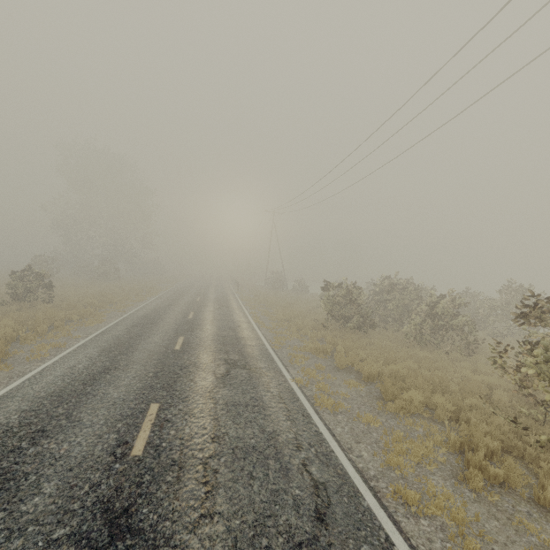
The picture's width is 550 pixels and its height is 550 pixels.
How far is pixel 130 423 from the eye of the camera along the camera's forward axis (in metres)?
5.60

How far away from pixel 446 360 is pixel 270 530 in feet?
34.6

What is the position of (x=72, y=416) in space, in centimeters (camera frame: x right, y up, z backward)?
(-414, -290, -572)

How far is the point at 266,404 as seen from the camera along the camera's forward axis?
6.90m

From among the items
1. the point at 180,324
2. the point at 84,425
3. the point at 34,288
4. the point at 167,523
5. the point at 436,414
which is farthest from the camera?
the point at 34,288

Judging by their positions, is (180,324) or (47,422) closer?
(47,422)

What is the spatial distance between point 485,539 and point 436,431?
2724 mm

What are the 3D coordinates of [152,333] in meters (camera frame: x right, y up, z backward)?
(-5.36, -2.61, -12.30)

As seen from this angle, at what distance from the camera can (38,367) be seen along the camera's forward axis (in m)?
8.27

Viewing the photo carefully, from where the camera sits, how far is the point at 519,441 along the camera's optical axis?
6659mm

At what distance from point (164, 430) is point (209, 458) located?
1.23 meters

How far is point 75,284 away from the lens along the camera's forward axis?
28.2 meters

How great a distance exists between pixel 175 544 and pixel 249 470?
4.96 feet

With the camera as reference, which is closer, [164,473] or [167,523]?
[167,523]

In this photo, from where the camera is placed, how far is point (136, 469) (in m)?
4.39

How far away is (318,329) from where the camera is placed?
16.4 m

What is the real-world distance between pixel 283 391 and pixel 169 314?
11186 mm

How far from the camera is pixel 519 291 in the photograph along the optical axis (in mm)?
16713

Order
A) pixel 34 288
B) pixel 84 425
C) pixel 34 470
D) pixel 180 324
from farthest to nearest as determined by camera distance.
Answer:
pixel 34 288 → pixel 180 324 → pixel 84 425 → pixel 34 470

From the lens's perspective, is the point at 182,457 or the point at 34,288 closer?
the point at 182,457

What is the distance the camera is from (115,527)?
342 cm

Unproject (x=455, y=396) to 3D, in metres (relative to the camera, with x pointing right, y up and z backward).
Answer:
(5.38, -3.64, -8.44)

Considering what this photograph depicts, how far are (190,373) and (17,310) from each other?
46.8 feet
